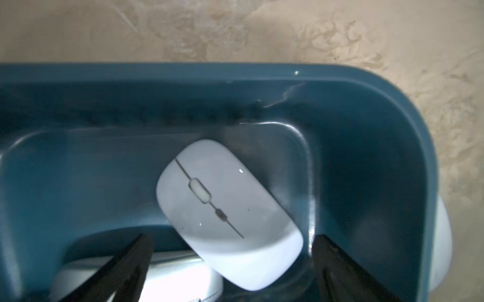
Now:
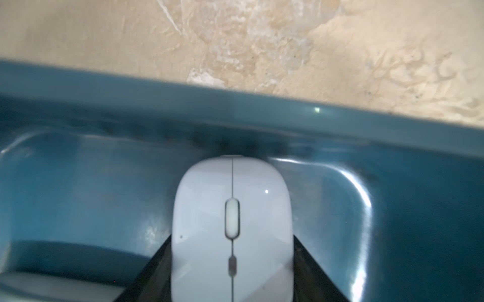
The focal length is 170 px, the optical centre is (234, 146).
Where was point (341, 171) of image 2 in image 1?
[285, 124]
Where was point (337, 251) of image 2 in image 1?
[293, 188]
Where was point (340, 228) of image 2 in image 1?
[293, 170]
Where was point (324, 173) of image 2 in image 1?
[274, 129]
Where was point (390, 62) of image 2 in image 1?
[311, 34]
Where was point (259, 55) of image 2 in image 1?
[207, 43]
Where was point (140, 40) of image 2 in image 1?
[107, 44]
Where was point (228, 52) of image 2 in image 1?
[182, 44]
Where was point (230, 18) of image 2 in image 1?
[179, 15]
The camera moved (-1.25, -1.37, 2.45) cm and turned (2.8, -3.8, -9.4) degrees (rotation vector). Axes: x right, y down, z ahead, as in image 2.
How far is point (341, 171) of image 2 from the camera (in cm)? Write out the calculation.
Same point in image 1: (285, 124)
Lens distortion: small
With the camera's turn undone = (285, 124) rotated by (-2.8, 3.8, 9.4) degrees = (300, 142)
Shift in x = 300 - 341 = -41 px
Pixels from centre = 300 - 234 = 66 px
Depth = (focal length * move right - pixels from centre * move ahead) / shift = (170 * (-1.25) - 66 * 2.45) / (-41) = (-212.5 - 161.7) / (-41) = -374.2 / (-41) = 9.1 cm
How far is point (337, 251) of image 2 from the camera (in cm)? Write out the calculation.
Same point in image 1: (293, 188)
Lens distortion: small, but non-square pixels can throw off triangulation
Depth ~ 9.8 cm
